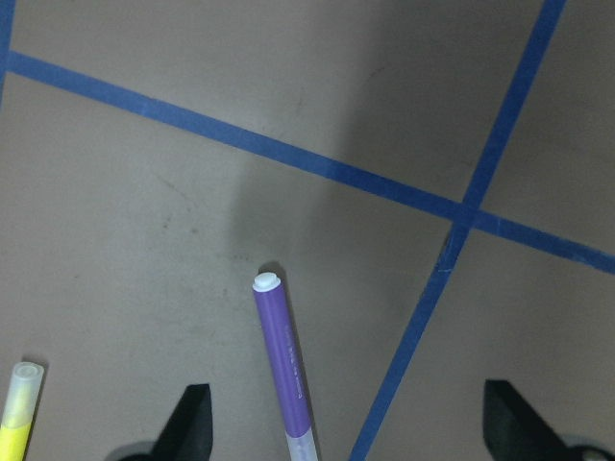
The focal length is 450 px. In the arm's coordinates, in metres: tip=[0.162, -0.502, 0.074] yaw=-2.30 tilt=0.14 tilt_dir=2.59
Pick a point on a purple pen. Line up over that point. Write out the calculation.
Purple pen: pixel (267, 287)
Where the gripper would land: (329, 297)
Gap right in the picture ~ -0.033 m
Gap up in the picture ~ 0.011 m
Picture right, in the arm's axes = (cos(yaw), sin(yaw)) = (cos(-2.30), sin(-2.30)) = (-0.666, -0.746)
Picture up, in the arm's axes = (-sin(yaw), cos(yaw)) = (0.746, -0.666)
Move = gap right * picture right + gap up * picture up = -0.033 * (-0.666, -0.746) + 0.011 * (0.746, -0.666) = (0.030, 0.017) m
New position = tip + move = (0.162, -0.502) + (0.030, 0.017) = (0.192, -0.485) m
Length of the move = sqrt(0.030**2 + 0.017**2) = 0.034 m
Lined up to begin with (within 0.02 m)? 0.034 >= 0.02, so no
